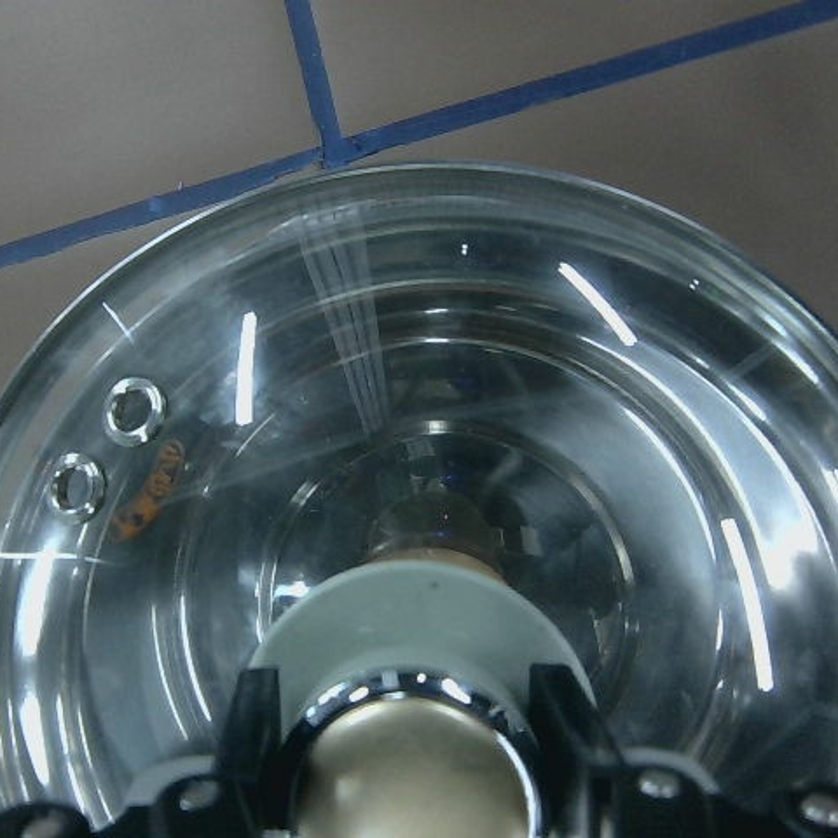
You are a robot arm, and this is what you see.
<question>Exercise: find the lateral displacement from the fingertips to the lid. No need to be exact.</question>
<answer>1 centimeter right.</answer>
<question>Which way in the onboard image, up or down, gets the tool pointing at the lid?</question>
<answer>Up.</answer>
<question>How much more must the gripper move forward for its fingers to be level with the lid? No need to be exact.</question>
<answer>10 centimeters.</answer>
